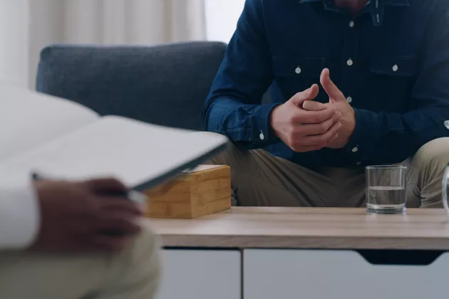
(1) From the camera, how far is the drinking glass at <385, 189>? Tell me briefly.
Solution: About 1.81 m from the camera.
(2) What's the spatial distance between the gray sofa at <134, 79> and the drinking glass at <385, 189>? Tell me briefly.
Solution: Around 0.95 m.
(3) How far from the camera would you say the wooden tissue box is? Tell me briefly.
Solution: Approximately 1.79 m.
